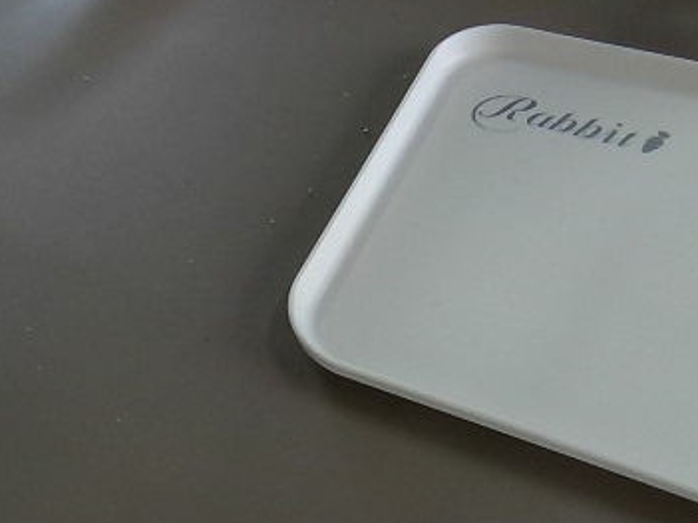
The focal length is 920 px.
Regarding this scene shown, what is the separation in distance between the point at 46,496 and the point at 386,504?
128mm

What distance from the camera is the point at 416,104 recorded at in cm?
45.4

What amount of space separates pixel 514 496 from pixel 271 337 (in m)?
0.115

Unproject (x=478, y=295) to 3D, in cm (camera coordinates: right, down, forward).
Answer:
(5.3, 1.4, 38.8)

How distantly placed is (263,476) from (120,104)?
0.754 feet

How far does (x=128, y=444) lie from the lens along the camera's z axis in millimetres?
346

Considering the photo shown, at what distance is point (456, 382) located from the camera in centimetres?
36.0

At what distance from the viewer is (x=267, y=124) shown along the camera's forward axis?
462 mm

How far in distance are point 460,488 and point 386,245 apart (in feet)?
0.386

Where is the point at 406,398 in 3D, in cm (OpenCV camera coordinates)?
(2.2, 5.3, 35.8)

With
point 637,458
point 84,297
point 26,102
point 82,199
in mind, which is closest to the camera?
point 637,458

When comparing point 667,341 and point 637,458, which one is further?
point 667,341

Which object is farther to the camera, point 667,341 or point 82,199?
point 82,199

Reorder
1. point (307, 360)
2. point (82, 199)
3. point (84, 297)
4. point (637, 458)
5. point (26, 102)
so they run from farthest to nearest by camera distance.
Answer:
point (26, 102), point (82, 199), point (84, 297), point (307, 360), point (637, 458)

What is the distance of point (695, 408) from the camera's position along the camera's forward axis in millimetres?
351

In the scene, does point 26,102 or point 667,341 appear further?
point 26,102

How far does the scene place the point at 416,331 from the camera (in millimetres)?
377

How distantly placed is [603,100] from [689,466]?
0.194 meters

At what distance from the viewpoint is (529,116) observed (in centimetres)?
45.5

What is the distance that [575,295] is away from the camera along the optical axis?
38.7 cm

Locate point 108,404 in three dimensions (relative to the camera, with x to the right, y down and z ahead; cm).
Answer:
(-9.6, 5.7, 35.8)

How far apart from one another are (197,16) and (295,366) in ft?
0.796

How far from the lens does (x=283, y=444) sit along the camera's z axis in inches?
13.59
